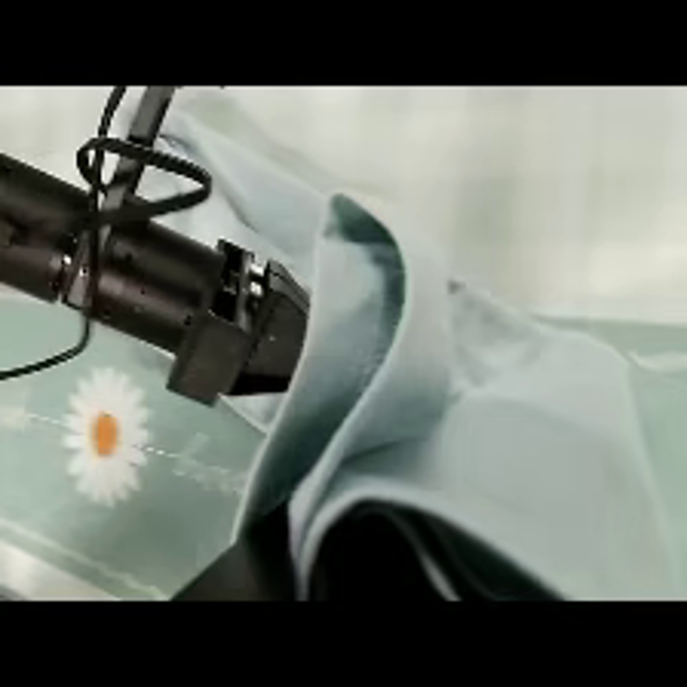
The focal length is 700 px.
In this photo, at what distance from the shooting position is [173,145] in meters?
0.546

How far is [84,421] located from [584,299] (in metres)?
0.445

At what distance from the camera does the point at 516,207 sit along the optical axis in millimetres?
409

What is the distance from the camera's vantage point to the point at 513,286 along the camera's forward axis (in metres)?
0.407

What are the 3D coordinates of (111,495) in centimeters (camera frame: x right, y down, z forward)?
(-16.4, 10.0, 61.8)

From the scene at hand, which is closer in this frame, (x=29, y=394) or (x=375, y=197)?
(x=375, y=197)

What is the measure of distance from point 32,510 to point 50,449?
6.6 centimetres

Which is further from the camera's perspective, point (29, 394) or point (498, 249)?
point (29, 394)

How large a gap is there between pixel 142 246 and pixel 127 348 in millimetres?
280

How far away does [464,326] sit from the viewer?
409mm

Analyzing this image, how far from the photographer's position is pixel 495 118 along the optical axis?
0.419 meters

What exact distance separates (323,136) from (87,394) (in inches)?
12.50

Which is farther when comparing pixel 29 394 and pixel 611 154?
pixel 29 394

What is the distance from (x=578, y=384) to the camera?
385 millimetres

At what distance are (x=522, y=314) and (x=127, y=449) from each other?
14.13 inches

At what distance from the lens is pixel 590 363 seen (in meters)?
0.383

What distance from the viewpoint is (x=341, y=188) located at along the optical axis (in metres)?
0.480

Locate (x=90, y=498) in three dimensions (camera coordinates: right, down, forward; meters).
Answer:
(-0.188, 0.105, 0.635)

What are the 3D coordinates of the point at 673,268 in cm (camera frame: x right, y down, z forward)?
(19.1, -5.8, 35.9)

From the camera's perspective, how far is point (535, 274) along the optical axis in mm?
402

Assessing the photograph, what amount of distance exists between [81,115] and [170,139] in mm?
122
